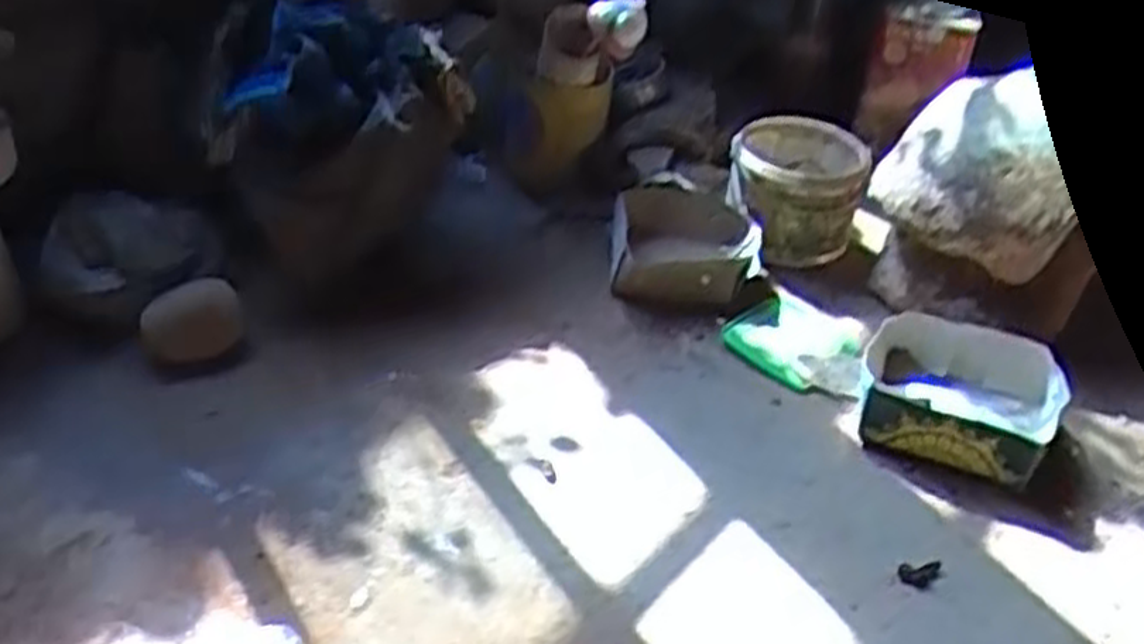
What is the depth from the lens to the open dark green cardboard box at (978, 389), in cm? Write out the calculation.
Edge pixels: (863, 362), (1060, 422)
True size parallel to the image plane ≈ 22.3 cm
Apparent size = sqrt((1060 - 863)^2 + (422 - 362)^2) = 206 px
Focal length ≈ 1070 px
Distance from the camera = focal length * true size / apparent size = 1070 * 22.3 / 206 = 115.8 cm
